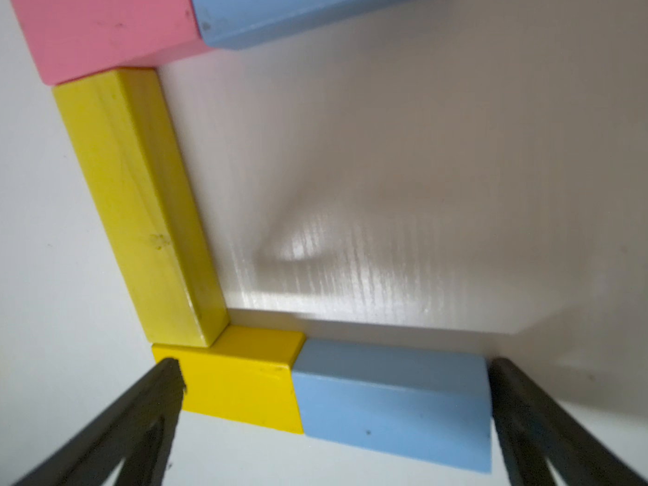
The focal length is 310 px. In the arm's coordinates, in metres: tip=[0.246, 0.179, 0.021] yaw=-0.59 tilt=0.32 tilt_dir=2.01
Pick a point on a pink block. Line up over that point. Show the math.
Pink block: at (97, 11)
Going straight down, the gripper lands at: (331, 375)
Error right in the image ≈ -0.063 m
Error up in the image ≈ 0.098 m
Image right, in the arm's axes = (cos(yaw), sin(yaw)) = (cos(-0.59), sin(-0.59)) = (0.831, -0.556)
Image up, in the arm's axes = (-sin(yaw), cos(yaw)) = (0.556, 0.831)
Move = error right × image right + error up × image up = -0.063 × (0.831, -0.556) + 0.098 × (0.556, 0.831) = (0.002, 0.116) m
Goal = tip + move = (0.246, 0.179) + (0.002, 0.116) = (0.248, 0.295) m
Length of the move = √(0.002² + 0.116²) = 0.116 m
Already lined up (within 0.02 m)? 0.116 ≥ 0.02, so no
